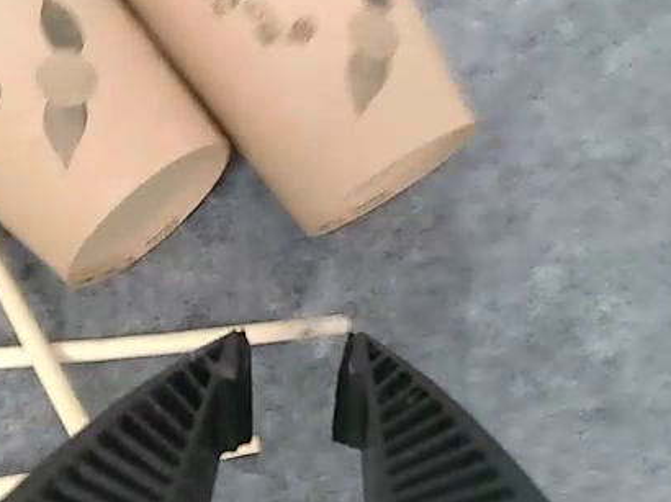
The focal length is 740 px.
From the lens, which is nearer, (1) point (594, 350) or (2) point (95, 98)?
(2) point (95, 98)

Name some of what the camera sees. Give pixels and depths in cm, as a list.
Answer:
- chopstick (61, 355): 19.7 cm

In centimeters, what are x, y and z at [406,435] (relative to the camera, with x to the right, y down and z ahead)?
(1.0, 2.6, 10.4)

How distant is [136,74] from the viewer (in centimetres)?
17.3

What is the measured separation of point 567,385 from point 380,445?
0.124 metres

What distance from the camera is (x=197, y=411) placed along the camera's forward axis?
0.110 metres

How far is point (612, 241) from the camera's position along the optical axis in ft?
0.753

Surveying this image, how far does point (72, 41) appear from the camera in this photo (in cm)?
16.7

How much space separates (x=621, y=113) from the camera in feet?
0.805

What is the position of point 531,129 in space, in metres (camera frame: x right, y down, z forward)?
(0.063, -0.039, 0.240)

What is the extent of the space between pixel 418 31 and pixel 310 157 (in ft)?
0.135

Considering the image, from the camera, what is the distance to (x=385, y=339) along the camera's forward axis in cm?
21.1

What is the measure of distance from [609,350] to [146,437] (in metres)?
0.155

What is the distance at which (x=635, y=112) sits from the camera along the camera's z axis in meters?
0.246

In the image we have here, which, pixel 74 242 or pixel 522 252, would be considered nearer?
pixel 74 242

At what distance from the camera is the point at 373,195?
0.649 feet

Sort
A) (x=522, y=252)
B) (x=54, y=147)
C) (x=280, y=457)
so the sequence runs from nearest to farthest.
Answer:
(x=54, y=147) < (x=280, y=457) < (x=522, y=252)

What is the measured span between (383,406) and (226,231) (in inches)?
4.59
